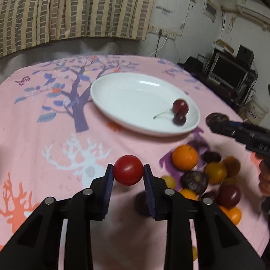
[request] Which is nearest the camera out of the pink printed bench located at (x=32, y=145) and the round red tomato located at (x=128, y=170)?
[reply] round red tomato
[request] How far do you reckon the pink printed bench located at (x=32, y=145) is from the round red tomato located at (x=128, y=170) in meters? Leave out the unit.
[reply] 0.171
[request] At what distance from the camera does the spot at pixel (x=110, y=95) appear in meters? Leave out the unit.
[reply] 0.291
[request] Next: the spot at pixel (x=194, y=119) or the spot at pixel (x=227, y=165), which is closer to the camera?
[reply] spot at pixel (x=227, y=165)
[request] Work out how far the spot at pixel (x=170, y=44) is from the camera's viewpoint. (in meters) Leave out the unit.
[reply] 1.064
